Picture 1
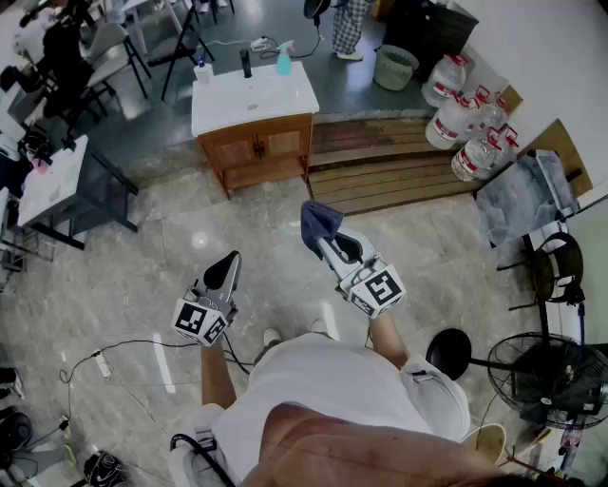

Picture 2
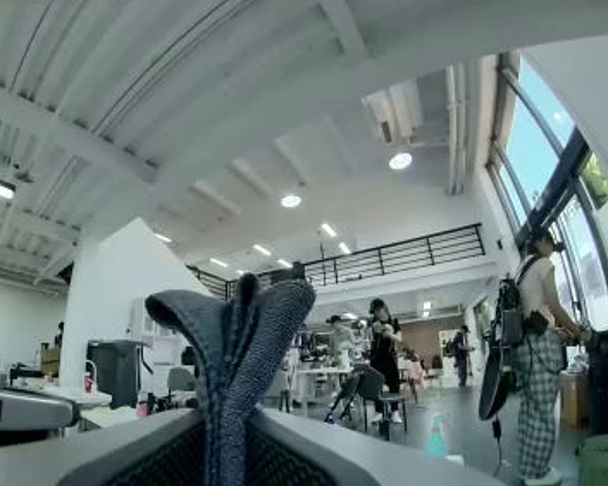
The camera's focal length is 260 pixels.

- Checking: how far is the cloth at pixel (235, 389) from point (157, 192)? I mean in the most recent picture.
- 8.3 ft
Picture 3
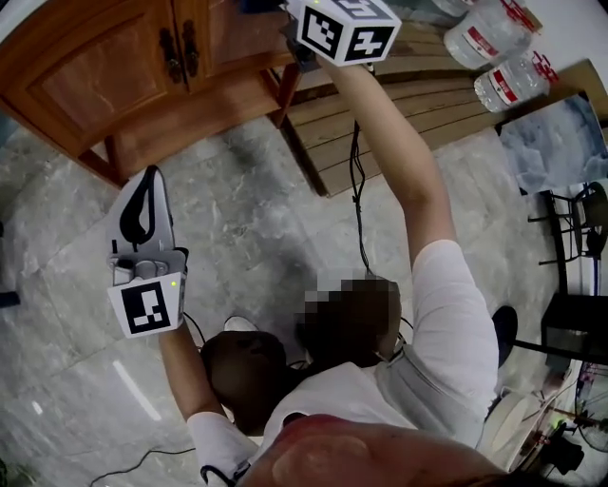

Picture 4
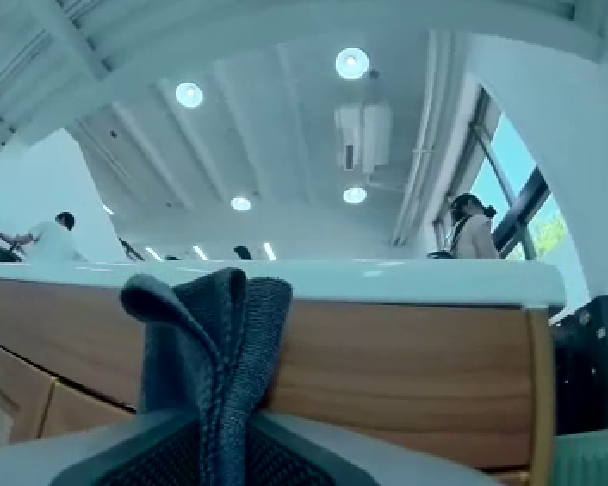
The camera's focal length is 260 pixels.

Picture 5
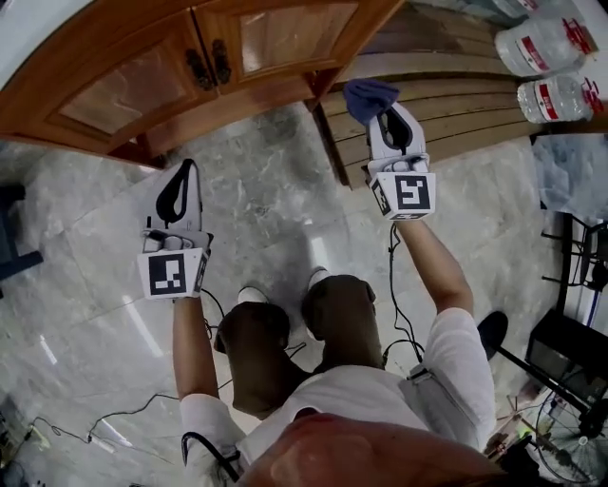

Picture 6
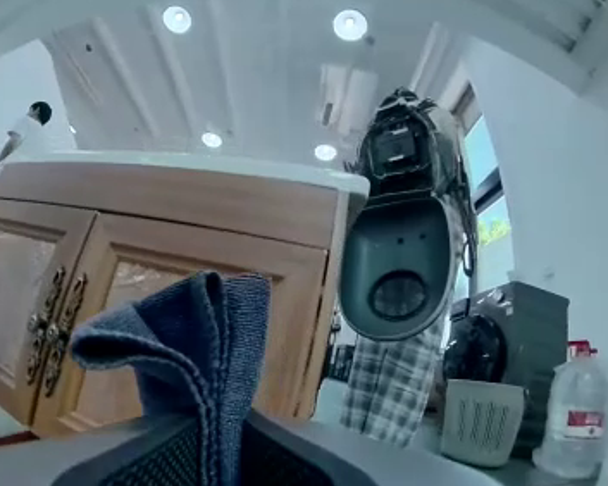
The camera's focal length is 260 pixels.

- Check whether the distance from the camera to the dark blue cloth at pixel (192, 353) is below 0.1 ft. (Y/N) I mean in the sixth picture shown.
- N
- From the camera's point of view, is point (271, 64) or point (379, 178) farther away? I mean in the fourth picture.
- Point (379, 178)
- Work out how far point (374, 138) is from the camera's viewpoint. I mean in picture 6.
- 3.4 ft
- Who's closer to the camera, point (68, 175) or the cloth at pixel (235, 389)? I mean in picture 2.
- The cloth at pixel (235, 389)
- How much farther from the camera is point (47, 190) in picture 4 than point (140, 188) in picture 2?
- 1.2 ft
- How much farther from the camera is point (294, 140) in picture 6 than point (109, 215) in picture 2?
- 15.2 ft
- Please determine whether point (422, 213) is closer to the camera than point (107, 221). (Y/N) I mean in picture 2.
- N
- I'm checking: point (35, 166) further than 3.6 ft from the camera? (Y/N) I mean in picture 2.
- Y
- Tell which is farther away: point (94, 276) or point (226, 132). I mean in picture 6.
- Point (226, 132)
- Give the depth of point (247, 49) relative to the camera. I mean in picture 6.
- 15.8 ft
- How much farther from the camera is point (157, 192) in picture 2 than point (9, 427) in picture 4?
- 6.9 ft
